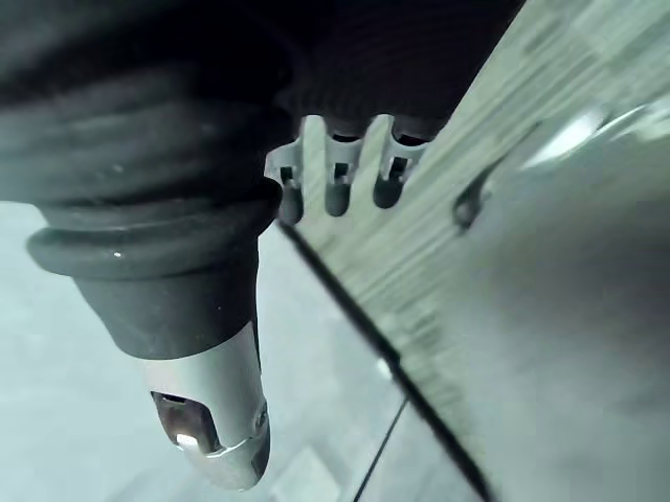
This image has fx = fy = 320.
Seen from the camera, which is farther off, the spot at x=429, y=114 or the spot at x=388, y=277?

the spot at x=388, y=277

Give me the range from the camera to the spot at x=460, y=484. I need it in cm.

58.5cm

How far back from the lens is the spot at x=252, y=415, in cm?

8.0cm

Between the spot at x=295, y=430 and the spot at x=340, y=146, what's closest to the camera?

the spot at x=340, y=146

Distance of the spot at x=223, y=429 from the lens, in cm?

7.6cm

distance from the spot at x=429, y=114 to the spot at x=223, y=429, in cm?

9.8cm

